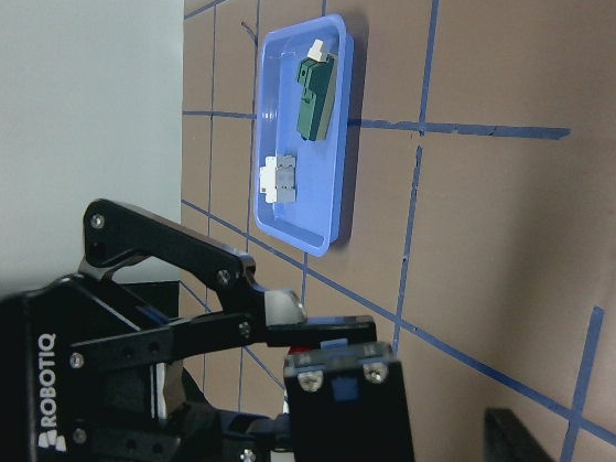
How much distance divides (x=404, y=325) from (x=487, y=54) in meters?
0.32

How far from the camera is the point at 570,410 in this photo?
442 mm

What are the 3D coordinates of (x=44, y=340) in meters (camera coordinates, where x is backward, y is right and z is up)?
(-0.177, -0.091, -0.038)

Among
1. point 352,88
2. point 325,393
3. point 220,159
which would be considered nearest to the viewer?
point 325,393

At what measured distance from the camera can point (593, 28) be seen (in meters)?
0.41

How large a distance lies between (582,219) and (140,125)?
57.33 inches

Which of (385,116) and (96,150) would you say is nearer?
(385,116)

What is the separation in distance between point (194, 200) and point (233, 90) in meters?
0.36

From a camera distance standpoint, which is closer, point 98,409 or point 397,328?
point 98,409

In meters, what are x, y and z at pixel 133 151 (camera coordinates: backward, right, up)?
(-1.645, -0.554, 0.252)

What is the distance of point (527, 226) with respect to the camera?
474 mm

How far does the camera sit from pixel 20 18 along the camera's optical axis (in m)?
1.45

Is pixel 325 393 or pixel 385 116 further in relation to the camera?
pixel 385 116

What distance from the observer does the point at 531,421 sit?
1.560 feet

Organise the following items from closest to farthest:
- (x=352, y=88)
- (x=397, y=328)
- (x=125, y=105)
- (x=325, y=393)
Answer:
(x=325, y=393)
(x=397, y=328)
(x=352, y=88)
(x=125, y=105)

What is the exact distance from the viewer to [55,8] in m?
1.48

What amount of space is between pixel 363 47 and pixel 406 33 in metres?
0.09

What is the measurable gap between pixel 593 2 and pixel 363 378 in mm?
412

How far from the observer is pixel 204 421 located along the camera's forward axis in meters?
0.14

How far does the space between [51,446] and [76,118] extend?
1.57m

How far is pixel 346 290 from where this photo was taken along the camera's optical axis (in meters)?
0.74

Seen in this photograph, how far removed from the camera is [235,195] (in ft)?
3.59

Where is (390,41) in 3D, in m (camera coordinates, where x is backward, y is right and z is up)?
(-0.633, 0.101, 0.232)
